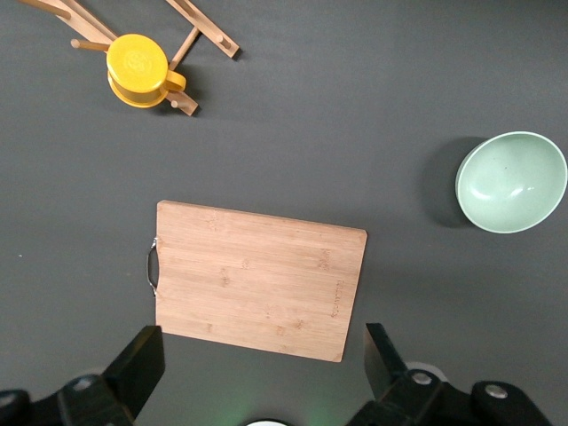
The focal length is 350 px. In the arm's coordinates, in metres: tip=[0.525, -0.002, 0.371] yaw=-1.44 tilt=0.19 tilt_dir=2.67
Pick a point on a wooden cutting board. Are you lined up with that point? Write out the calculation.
Wooden cutting board: pixel (257, 280)
Going straight down, the gripper lands at: (306, 197)
Gap right in the image ≈ -0.079 m
Gap up in the image ≈ -0.135 m
Image right, in the arm's axes = (cos(yaw), sin(yaw)) = (cos(-1.44), sin(-1.44)) = (0.130, -0.991)
Image up, in the arm's axes = (-sin(yaw), cos(yaw)) = (0.991, 0.130)
Move = gap right × image right + gap up × image up = -0.079 × (0.130, -0.991) + (-0.135) × (0.991, 0.130) = (-0.144, 0.061) m
Target = tip + move = (0.525, -0.002) + (-0.144, 0.061) = (0.381, 0.059) m
Distance to move = √((-0.144)² + 0.061²) = 0.156 m
Lined up (within 0.02 m)? 0.156 ≥ 0.02, so no
